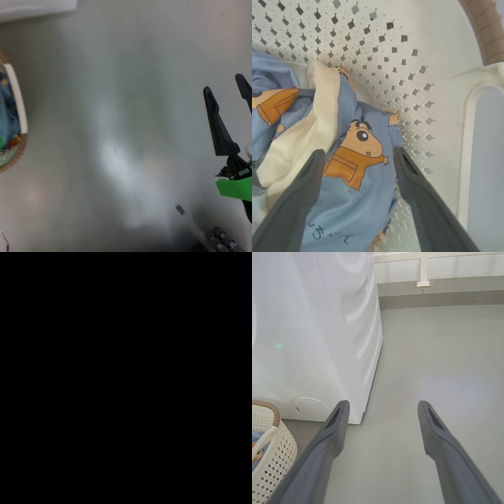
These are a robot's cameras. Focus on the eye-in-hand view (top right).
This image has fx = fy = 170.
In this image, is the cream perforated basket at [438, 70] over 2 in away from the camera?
Yes.
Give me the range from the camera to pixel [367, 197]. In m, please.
0.118 m.
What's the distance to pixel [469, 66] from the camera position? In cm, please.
The depth is 9.1 cm.
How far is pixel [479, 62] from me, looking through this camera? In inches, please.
About 3.4 in from the camera.
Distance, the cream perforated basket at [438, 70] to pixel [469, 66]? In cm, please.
They're about 1.8 cm apart.
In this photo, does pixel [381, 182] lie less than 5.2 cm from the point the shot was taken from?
No.
